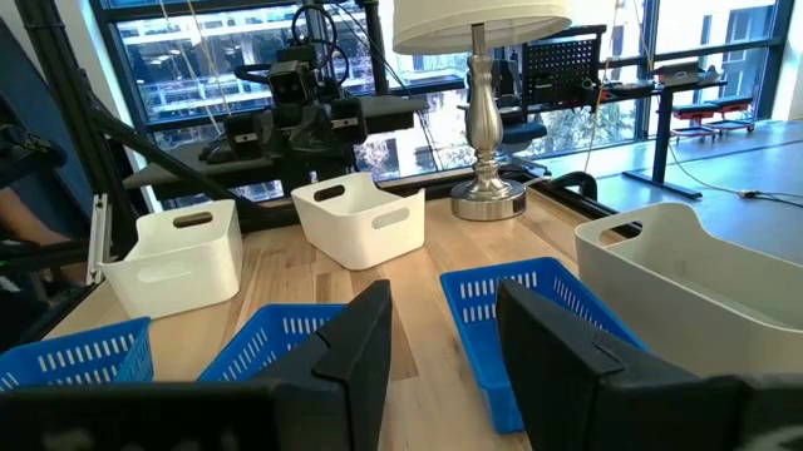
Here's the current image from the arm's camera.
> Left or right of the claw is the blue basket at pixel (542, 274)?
Right.
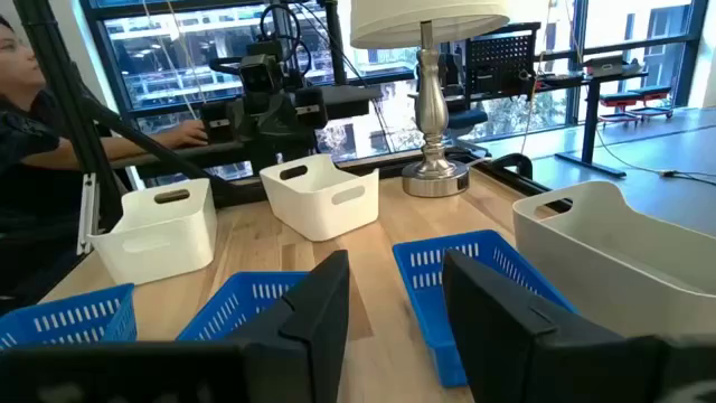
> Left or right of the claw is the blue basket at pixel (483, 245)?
Right.
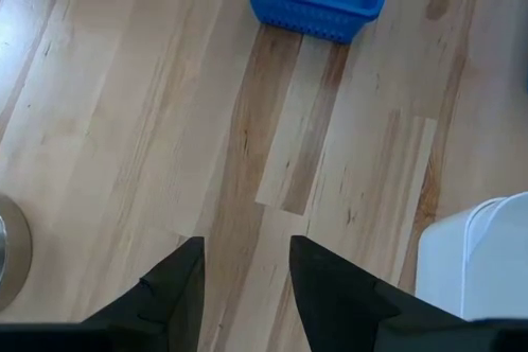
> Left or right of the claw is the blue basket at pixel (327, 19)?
Right.
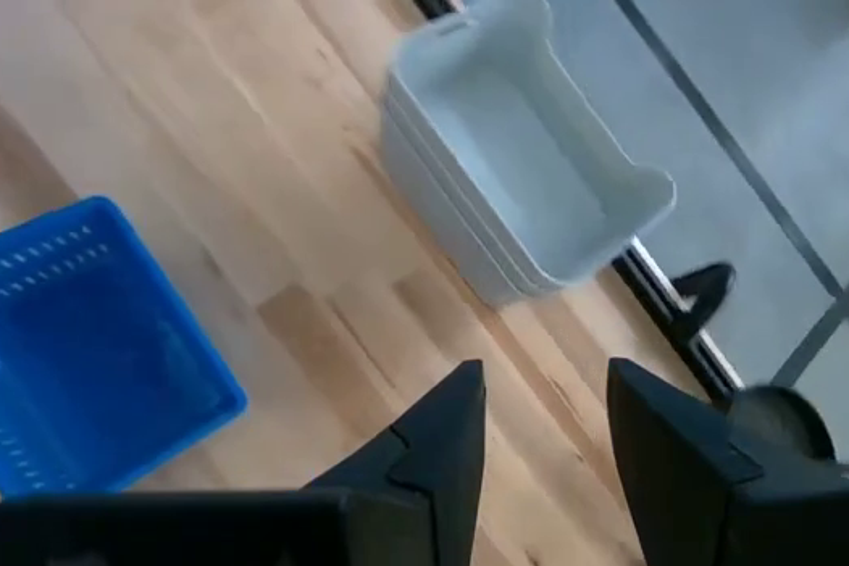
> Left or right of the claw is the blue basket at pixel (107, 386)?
Left.
